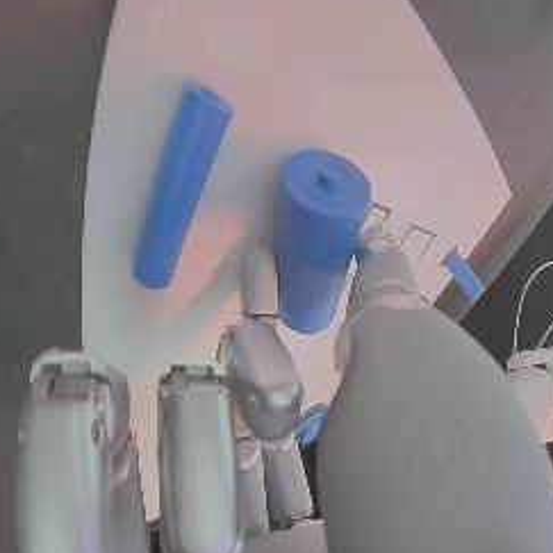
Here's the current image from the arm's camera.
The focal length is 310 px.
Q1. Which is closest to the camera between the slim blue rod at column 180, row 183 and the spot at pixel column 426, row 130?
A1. The slim blue rod at column 180, row 183

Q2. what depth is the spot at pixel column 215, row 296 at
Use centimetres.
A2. 14.0 cm

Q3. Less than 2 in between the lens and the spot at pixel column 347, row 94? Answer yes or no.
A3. No

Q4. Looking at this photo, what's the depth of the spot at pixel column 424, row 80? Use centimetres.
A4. 12.6 cm

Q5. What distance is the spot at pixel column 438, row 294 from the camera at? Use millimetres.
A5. 349 mm

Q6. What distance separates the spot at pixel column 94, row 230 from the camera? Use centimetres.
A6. 9.0 cm

